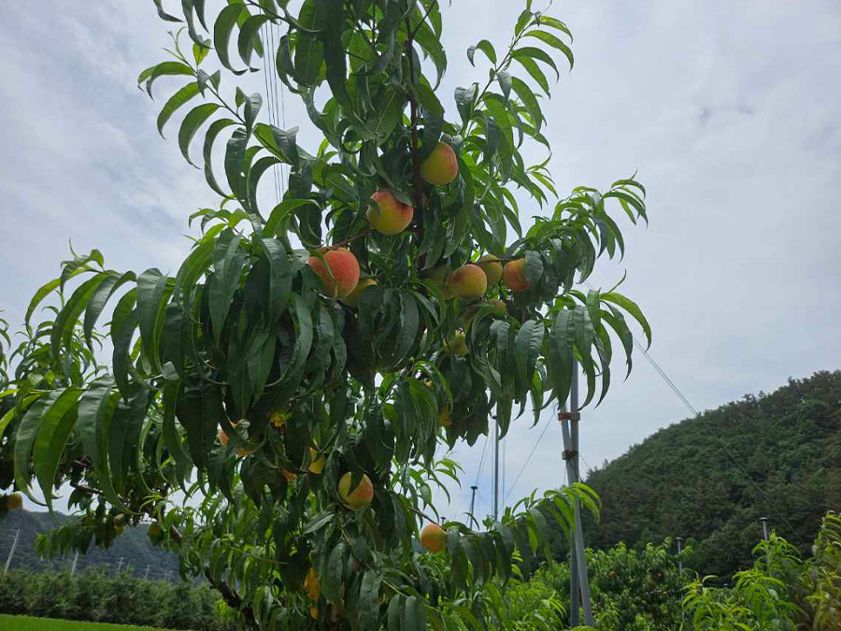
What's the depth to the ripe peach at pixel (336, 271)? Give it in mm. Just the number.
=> 1217
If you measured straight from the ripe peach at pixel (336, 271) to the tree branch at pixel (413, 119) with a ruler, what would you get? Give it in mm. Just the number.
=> 266
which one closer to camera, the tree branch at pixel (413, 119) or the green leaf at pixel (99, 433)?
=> green leaf
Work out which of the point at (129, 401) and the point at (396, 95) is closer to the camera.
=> point at (129, 401)
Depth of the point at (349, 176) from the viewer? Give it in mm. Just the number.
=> 1318
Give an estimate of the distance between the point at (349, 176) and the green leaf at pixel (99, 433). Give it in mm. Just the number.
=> 557
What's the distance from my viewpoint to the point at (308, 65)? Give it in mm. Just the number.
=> 1148
